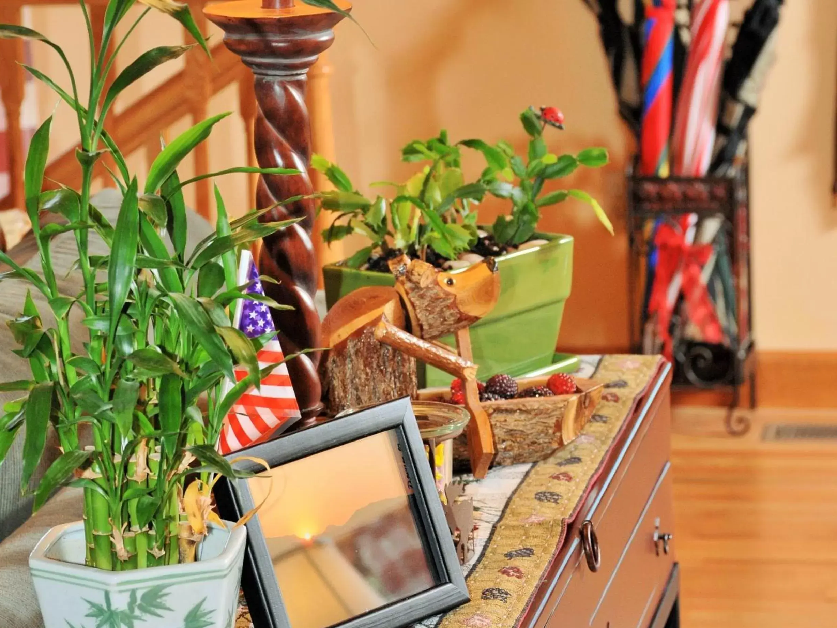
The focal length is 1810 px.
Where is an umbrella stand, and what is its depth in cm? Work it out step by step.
Location: (736, 234)
Edges: (677, 178), (729, 432)
Size in pixels = √((729 − 677)² + (432 − 178)²) = 259 px
Physical size ≈ 52.9 cm
Depth = focal length × physical size / size in pixels = 1810 × 52.9 / 259 = 369.7 cm
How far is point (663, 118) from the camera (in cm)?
361.1
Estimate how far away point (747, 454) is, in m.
3.671
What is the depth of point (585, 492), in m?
1.823
